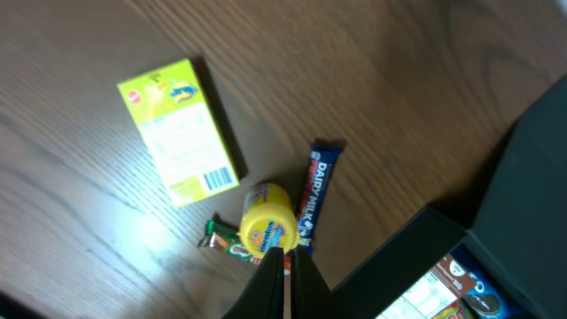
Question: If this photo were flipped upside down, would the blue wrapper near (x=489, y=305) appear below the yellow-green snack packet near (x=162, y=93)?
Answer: no

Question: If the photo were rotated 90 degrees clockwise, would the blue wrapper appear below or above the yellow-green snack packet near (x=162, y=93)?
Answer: below

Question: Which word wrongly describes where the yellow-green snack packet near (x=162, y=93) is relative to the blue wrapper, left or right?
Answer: right

